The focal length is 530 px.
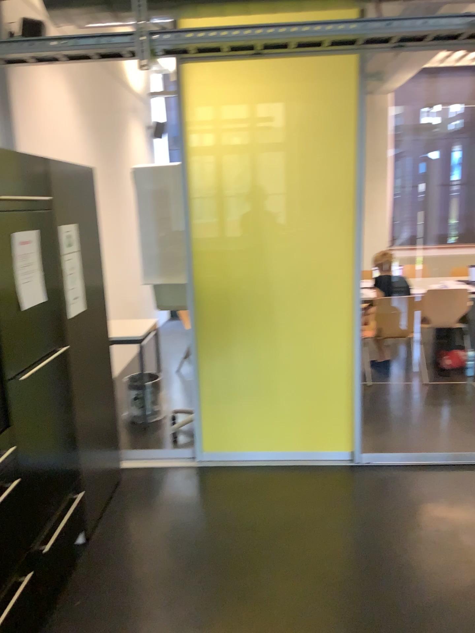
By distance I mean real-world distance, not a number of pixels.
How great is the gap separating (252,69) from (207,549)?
258 cm

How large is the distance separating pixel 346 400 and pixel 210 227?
4.51 feet

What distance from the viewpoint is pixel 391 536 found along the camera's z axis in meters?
2.60

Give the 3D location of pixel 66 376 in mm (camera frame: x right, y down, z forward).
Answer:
(-802, 314, 2484)

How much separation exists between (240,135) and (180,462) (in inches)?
81.7

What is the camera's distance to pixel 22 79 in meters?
3.45

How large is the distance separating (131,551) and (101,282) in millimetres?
1465

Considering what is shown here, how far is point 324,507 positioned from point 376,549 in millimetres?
424

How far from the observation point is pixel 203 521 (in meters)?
2.79

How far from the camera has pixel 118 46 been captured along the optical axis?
2.32 m

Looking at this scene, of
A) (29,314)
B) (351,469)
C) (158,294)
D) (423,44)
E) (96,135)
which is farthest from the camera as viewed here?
(96,135)

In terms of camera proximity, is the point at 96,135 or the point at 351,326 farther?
the point at 96,135

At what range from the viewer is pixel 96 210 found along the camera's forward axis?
3.95m

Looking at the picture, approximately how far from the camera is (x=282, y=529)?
2.70 meters

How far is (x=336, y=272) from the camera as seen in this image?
10.4 ft

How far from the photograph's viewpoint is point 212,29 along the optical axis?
2.27 metres

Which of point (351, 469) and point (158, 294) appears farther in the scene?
point (158, 294)

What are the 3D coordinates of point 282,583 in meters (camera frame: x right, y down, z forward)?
(0.20, 1.20, 2.31)

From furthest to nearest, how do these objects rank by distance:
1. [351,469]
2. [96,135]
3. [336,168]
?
[96,135] → [351,469] → [336,168]

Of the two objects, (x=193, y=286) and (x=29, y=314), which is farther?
(x=193, y=286)

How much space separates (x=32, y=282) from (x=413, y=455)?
2.53 metres

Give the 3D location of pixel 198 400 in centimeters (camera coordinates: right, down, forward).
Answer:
(-25, 59, 340)

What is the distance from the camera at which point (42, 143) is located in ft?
12.1
